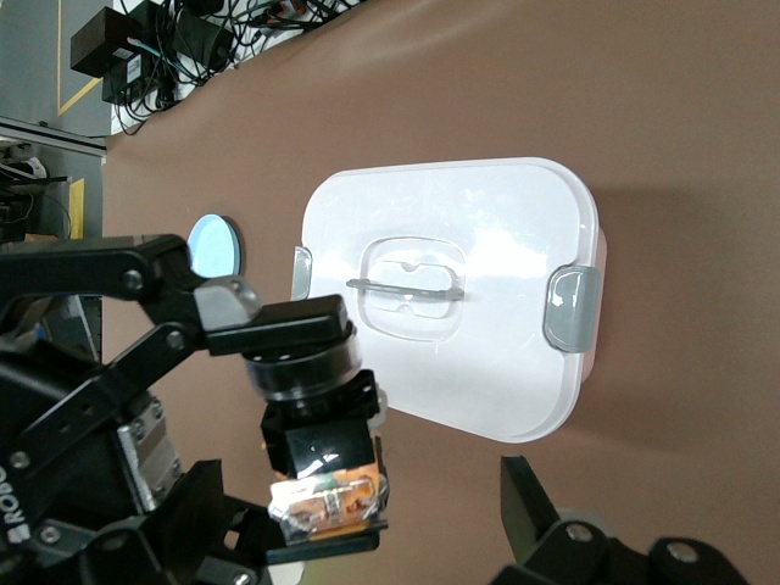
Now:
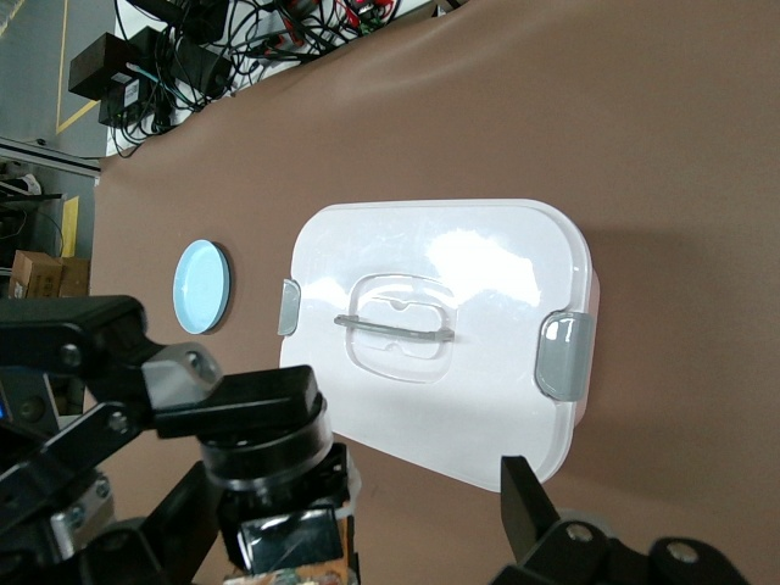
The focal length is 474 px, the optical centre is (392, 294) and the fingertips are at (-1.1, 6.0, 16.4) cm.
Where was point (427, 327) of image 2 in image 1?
[437, 286]
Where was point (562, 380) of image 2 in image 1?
[570, 332]
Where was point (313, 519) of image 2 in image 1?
[348, 428]
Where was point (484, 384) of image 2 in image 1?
[493, 340]
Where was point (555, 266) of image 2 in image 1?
[562, 222]
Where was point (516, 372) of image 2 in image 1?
[524, 326]
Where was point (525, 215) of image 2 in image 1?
[532, 172]
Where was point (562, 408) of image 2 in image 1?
[570, 360]
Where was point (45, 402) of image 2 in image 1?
[86, 349]
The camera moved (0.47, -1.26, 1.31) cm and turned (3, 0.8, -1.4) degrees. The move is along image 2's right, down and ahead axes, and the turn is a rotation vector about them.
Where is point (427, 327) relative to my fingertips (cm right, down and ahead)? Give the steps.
In image 1: (437, 286)
Lens distortion: small
With the camera's turn undone = (437, 286) rotated by (-3, -0.8, 1.4) degrees = (430, 312)
Shift in y = 312 − 327 = -15 px
Pixels from centre = 312 − 294 = 18 px
Depth = (focal length × move down − pixels from centre × move ahead) ÷ shift = (474 × (-1.26) − 18 × 1.31) ÷ (-15) = (-597.24 − 23.58) ÷ (-15) = -620.82 ÷ (-15) = 41.4 cm
Right of the camera = (x − centre x) × depth ÷ focal length = (427 − 392) × 41.4 ÷ 474 = 3.1 cm
Down from the camera = (y − centre y) × depth ÷ focal length = (327 − 294) × 41.4 ÷ 474 = 2.9 cm
Offset = (right, down, depth) − fingertips = (3.1, 2.9, 41.4) − (-1.1, 6.0, 16.4) = (4.2, -3.1, 25.0) cm
Would closing now pinch that exact spot? no
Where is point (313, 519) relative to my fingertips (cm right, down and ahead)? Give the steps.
In image 1: (348, 428)
Lens distortion: small
With the camera's turn undone = (348, 428) rotated by (-3, -0.8, 1.4) degrees = (337, 454)
Shift in y = 454 − 519 = -65 px
Pixels from centre = 454 − 294 = 160 px
Depth = (focal length × move down − pixels from centre × move ahead) ÷ shift = (474 × (-1.26) − 160 × 1.31) ÷ (-65) = (-597.24 − 209.6) ÷ (-65) = -806.84 ÷ (-65) = 12.4 cm
Right of the camera = (x − centre x) × depth ÷ focal length = (313 − 392) × 12.4 ÷ 474 = -2.1 cm
Down from the camera = (y − centre y) × depth ÷ focal length = (519 − 294) × 12.4 ÷ 474 = 5.9 cm
Offset = (right, down, depth) − fingertips = (-2.1, 5.9, 12.4) − (-1.1, 6.0, 16.4) = (-1.0, -0.1, -4.0) cm
Would closing now pinch that exact spot? maybe
